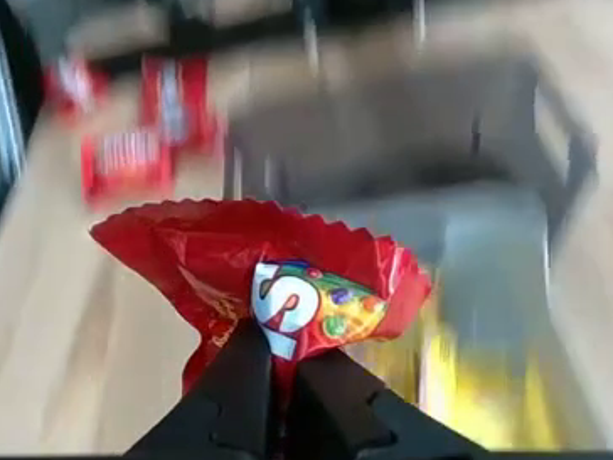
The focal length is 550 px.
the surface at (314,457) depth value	74 millimetres
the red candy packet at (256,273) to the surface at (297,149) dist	334 millimetres
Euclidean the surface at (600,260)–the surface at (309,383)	324 millimetres
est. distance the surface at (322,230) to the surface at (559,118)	283 millimetres
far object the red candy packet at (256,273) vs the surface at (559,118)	The surface at (559,118)
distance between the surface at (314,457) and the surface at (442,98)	362 millimetres
